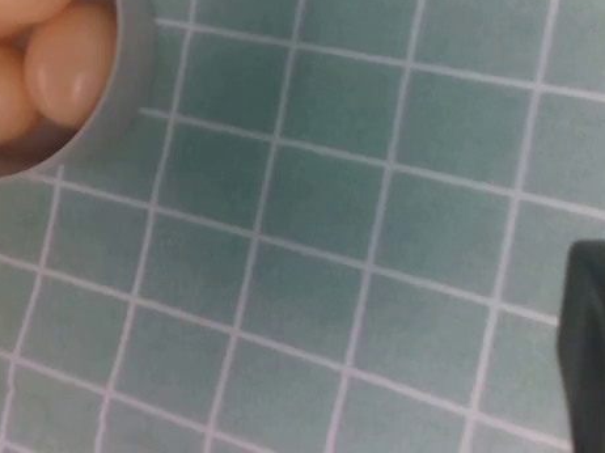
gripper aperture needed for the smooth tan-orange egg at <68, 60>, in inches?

Approximately 1.3 inches.

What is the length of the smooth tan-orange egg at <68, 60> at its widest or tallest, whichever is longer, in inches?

Maybe 1.9 inches.

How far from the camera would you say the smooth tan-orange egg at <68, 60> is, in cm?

It's about 29.4 centimeters away.

